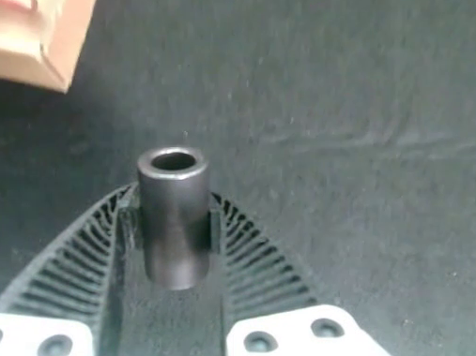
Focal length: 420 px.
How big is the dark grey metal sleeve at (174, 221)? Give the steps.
True span: about 4.1 cm
Opposite edges: (172, 147), (177, 288)
Apparent span = sqrt((177 - 172)^2 + (288 - 147)^2) = 141 px
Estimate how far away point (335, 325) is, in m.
0.079
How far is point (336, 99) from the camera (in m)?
0.214
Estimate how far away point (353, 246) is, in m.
0.199
